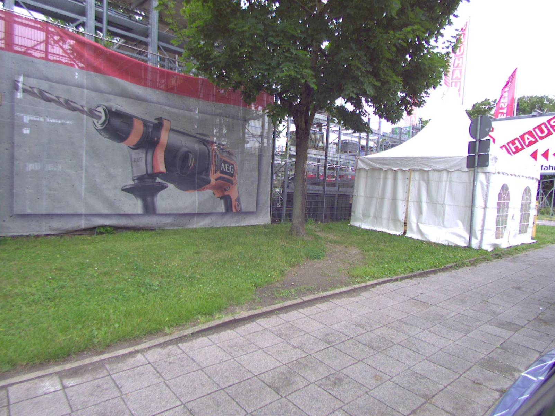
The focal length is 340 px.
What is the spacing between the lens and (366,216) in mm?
11622

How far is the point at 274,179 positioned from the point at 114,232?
5032mm

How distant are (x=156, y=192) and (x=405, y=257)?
570cm

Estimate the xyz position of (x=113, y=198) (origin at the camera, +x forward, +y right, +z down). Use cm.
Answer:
(741, -364, -20)

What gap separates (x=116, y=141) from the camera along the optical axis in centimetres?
745

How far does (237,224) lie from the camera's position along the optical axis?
9849mm

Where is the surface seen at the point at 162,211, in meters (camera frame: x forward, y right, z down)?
(8.24, -2.80, 0.10)

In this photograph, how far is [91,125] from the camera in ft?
23.2

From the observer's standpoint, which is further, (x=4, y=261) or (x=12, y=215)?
(x=12, y=215)

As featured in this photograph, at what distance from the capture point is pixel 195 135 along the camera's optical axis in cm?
875

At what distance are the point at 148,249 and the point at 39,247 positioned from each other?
70.9 inches

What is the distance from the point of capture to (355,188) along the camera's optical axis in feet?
39.1

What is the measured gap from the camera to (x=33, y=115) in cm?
637

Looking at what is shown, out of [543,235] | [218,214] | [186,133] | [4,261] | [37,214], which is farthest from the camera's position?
[543,235]

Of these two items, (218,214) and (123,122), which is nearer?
(123,122)

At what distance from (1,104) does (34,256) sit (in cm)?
307

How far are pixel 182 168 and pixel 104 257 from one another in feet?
12.4

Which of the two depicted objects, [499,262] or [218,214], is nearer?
[499,262]

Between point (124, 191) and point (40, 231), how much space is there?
181cm

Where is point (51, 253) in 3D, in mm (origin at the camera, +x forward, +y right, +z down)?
(5158, -3513, 684)

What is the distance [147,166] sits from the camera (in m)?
7.97

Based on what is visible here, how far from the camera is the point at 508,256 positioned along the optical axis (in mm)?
8789

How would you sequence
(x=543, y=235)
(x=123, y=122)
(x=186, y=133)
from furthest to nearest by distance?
1. (x=543, y=235)
2. (x=186, y=133)
3. (x=123, y=122)
